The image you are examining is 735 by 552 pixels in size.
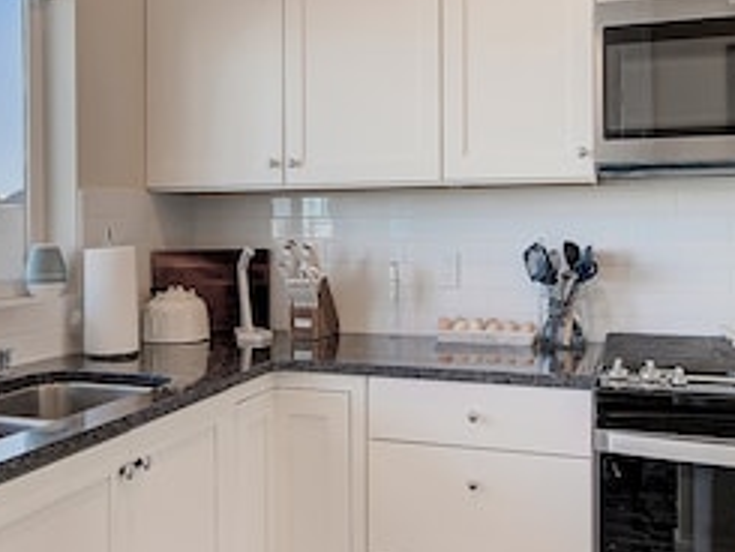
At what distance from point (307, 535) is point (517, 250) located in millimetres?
1107

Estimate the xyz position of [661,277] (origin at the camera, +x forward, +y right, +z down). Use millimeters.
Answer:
(2872, 874, 5)

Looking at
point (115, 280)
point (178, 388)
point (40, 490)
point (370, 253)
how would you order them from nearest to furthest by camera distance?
point (40, 490) < point (178, 388) < point (115, 280) < point (370, 253)

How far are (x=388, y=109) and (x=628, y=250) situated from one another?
0.85 metres

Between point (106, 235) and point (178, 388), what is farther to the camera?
point (106, 235)

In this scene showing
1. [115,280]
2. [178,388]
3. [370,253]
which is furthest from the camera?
[370,253]

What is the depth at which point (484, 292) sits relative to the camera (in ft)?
9.88

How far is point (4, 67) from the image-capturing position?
2.53m

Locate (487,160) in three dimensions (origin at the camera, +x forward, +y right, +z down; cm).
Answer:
(270, 34, -33)

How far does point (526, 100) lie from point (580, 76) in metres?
0.16

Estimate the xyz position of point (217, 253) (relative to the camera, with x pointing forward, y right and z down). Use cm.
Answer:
(304, -50, -7)

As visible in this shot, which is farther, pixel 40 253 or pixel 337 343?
pixel 337 343

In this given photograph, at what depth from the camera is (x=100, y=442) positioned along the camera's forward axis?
1.69 meters

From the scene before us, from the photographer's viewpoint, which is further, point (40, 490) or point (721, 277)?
point (721, 277)

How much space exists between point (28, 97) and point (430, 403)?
4.71ft

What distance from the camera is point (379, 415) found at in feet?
8.15

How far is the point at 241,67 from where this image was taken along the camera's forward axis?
292 cm

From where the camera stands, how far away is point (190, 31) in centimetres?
297

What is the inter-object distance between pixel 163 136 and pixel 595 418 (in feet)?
5.36

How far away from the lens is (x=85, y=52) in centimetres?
269

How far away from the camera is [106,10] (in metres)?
2.80

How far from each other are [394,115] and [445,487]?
1.10 metres

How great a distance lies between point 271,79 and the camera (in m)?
2.89
